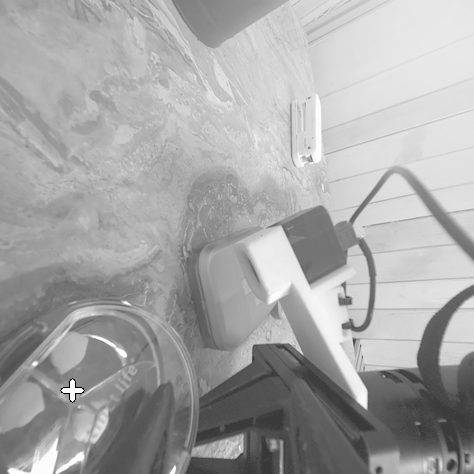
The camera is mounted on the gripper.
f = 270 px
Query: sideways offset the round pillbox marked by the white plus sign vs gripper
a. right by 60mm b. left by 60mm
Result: b
